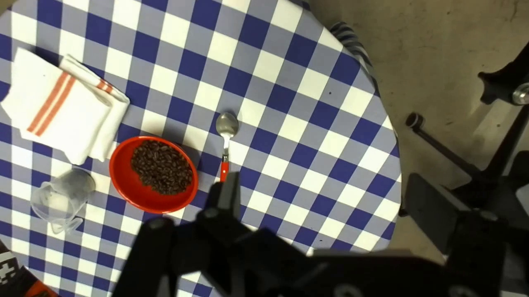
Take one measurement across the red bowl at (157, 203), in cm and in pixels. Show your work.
Physical span ≈ 14.3 cm
Edge pixels: (137, 207), (170, 142)
Span in the image = √((170 - 137)² + (207 - 142)²) = 73 px
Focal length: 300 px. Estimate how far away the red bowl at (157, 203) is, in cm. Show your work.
Depth = focal length × physical span / span in the image = 300 × 14.3 / 73 = 58.8 cm
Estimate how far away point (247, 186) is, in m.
0.606
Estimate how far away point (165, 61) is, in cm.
51.0
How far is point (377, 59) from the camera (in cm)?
124.7
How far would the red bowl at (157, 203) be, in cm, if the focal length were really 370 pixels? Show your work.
Depth = focal length × physical span / span in the image = 370 × 14.3 / 73 = 72.5 cm
